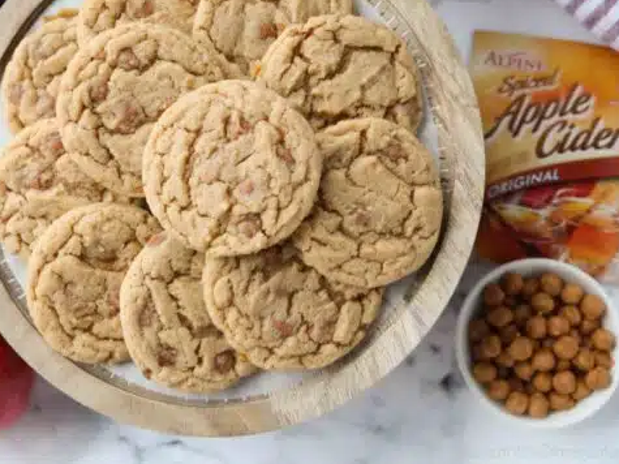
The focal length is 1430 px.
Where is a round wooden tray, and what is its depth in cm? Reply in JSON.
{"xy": [441, 123], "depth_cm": 67.1}
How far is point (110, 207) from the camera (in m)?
0.664
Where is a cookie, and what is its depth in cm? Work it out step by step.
Pixel: (286, 309)
Endpoints: (203, 286), (365, 333)
Size in pixels = sqrt((365 - 203)**2 + (333 - 286)**2) = 169 px
Real size ~ 7.7 cm
Depth = focal length * real size / size in pixels = 1430 * 7.7 / 169 = 65.2 cm
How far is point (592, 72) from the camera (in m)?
0.771
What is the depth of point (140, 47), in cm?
65.3
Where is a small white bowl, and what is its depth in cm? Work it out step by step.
Pixel: (606, 323)
Endpoints: (485, 275), (601, 407)
Size in pixels = sqrt((601 - 485)**2 + (407 - 275)**2) = 176 px
Real size ~ 9.1 cm
Depth = focal length * real size / size in pixels = 1430 * 9.1 / 176 = 73.9 cm
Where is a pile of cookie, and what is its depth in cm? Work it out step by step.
Pixel: (211, 168)
Endpoints: (31, 313), (391, 31)
Size in pixels = sqrt((391 - 31)**2 + (313 - 31)**2) = 457 px
Real size ~ 21.0 cm
Depth = focal length * real size / size in pixels = 1430 * 21.0 / 457 = 65.7 cm
